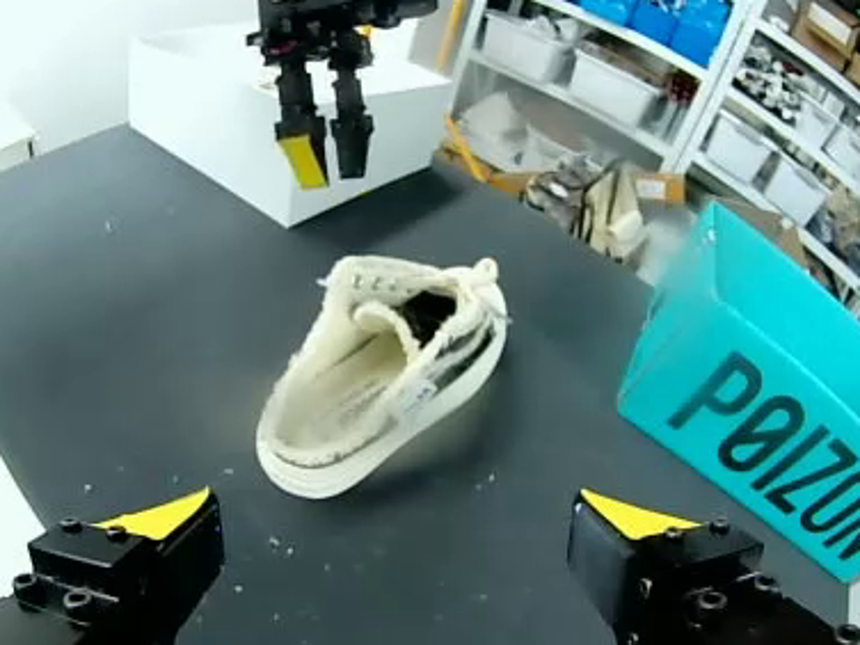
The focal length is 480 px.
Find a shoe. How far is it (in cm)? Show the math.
Location: (376, 373)
Endpoints: (307, 338), (461, 408)
Apparent size = √((461 - 307)² + (408 - 338)²) = 169 px
Physical size ≈ 12.4 cm
Depth = focal length · physical size / apparent size = 480 · 12.4 / 169 = 35.2 cm
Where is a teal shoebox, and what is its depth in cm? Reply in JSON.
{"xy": [787, 396], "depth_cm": 30.7}
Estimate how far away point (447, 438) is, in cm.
36.7
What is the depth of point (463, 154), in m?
2.23
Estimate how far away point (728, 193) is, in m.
1.76
